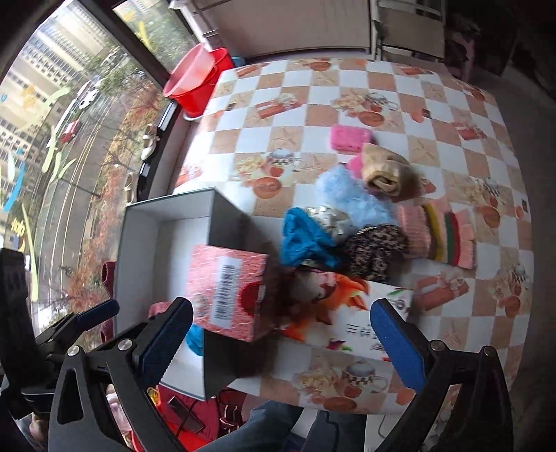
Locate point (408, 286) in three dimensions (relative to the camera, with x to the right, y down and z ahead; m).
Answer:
(0.189, 0.072, 0.270)

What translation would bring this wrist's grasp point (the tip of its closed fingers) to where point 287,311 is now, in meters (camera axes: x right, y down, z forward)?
(0.007, 0.050, 0.114)

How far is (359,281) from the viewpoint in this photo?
9.25 inches

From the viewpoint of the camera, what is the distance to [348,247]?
0.893 ft

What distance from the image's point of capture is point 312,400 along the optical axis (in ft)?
0.844

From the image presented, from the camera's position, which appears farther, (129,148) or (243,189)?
(129,148)

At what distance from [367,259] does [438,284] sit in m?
0.139

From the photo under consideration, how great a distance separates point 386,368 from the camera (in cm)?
24.6

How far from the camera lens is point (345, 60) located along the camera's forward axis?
37.1 cm

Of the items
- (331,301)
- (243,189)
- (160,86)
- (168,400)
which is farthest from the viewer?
(160,86)

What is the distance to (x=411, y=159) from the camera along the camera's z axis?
305mm

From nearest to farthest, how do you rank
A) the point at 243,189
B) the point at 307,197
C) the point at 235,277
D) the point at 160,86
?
1. the point at 235,277
2. the point at 307,197
3. the point at 243,189
4. the point at 160,86

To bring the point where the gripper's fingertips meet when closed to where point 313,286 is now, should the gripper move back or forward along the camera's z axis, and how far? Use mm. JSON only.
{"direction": "forward", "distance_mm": 114}

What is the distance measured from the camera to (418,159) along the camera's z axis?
30.2cm

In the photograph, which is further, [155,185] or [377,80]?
[155,185]

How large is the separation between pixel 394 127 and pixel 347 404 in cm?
48.3

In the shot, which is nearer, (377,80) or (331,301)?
(331,301)

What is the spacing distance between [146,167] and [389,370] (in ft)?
4.405

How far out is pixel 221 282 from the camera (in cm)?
18.0

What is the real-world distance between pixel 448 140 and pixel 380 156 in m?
0.202

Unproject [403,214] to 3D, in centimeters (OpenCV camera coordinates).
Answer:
(17.4, -3.2, 26.6)

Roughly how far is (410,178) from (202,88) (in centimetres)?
116.5

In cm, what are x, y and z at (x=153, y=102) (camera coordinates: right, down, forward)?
(-89.7, -96.1, 109.6)

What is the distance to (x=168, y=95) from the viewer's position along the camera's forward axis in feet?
2.911

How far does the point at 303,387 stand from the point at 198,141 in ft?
1.720

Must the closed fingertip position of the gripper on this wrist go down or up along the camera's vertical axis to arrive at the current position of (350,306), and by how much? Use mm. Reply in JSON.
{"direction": "down", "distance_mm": 42}

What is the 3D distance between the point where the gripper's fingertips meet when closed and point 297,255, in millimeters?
116
